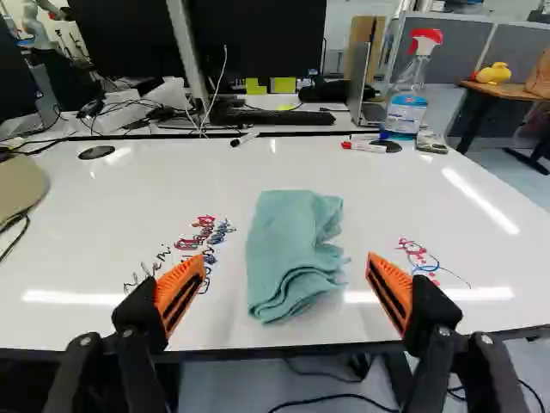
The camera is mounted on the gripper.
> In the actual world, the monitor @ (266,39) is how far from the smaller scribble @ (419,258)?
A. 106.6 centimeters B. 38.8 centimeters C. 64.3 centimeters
C.
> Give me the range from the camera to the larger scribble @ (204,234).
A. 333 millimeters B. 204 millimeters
A.
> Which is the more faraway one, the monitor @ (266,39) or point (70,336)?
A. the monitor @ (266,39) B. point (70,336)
A.
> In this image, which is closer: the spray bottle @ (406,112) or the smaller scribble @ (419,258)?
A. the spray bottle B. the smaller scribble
B.
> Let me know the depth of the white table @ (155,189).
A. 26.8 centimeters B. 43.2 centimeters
B.
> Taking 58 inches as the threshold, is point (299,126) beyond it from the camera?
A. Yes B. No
B.
